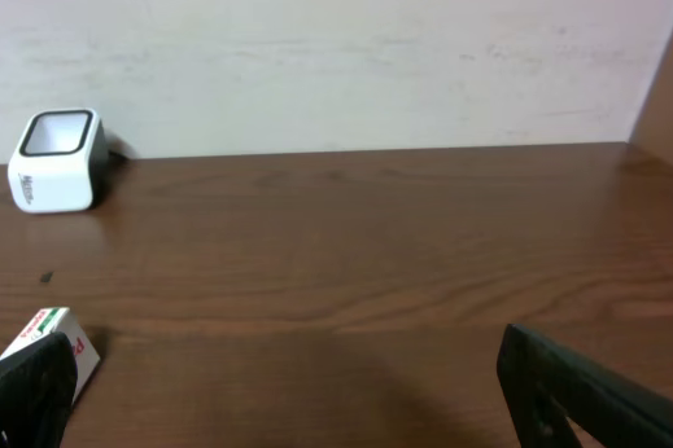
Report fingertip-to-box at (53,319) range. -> Around 224 mm to the box at (53,319).
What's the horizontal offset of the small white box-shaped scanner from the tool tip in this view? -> 245 mm to the left to line up with the small white box-shaped scanner.
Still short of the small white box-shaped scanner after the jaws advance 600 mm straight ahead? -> no
